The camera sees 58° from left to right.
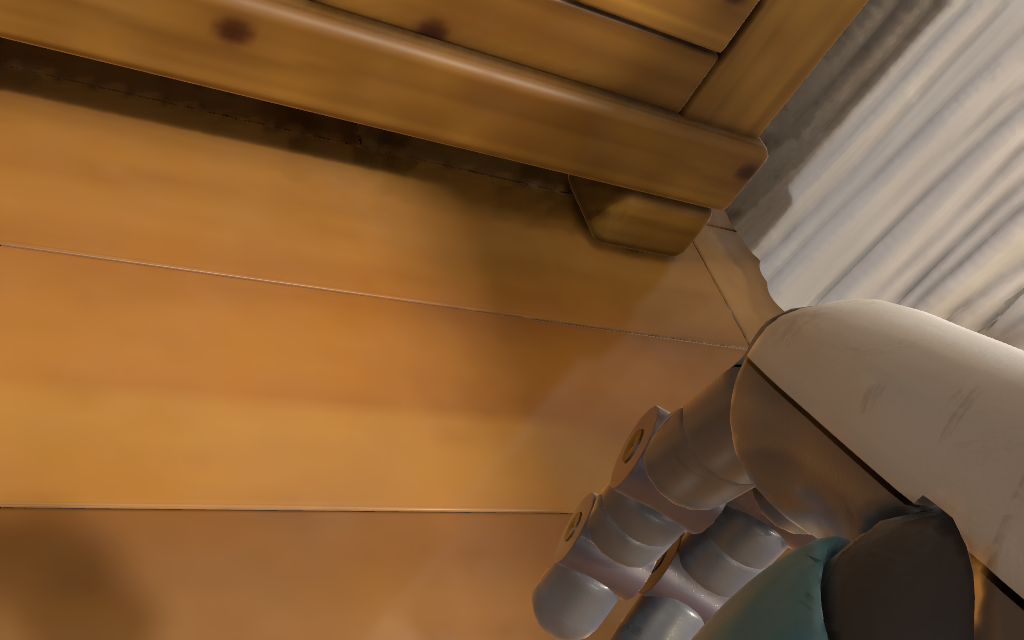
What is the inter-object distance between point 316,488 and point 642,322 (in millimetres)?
292

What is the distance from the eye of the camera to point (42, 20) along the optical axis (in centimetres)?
43.8

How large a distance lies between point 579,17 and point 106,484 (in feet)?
1.162

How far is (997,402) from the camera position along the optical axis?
0.095 metres

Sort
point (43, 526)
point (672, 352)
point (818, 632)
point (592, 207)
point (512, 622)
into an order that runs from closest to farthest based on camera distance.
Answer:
point (818, 632) < point (43, 526) < point (512, 622) < point (672, 352) < point (592, 207)

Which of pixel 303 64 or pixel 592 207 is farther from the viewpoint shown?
pixel 592 207

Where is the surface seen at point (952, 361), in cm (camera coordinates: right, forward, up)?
(5.1, 10.7, -0.5)

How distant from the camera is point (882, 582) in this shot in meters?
0.090

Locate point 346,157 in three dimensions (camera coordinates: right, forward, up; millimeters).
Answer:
(-109, 608, 107)

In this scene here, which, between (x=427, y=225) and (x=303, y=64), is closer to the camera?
(x=303, y=64)

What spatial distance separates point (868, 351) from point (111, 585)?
1.055ft

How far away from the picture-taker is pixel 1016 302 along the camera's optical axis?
1.789 ft

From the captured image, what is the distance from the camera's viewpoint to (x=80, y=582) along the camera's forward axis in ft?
1.142

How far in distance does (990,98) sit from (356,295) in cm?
42.0

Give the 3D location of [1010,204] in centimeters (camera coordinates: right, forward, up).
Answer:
(30.3, 56.2, 7.0)

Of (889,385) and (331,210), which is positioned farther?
(331,210)

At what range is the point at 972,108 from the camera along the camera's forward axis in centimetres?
59.9

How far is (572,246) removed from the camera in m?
0.665

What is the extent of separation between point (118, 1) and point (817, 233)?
0.498 meters

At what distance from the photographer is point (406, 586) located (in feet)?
1.356

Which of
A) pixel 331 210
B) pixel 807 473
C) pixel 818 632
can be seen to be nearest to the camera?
pixel 818 632

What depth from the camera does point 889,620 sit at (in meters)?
0.086

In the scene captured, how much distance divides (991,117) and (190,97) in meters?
0.506
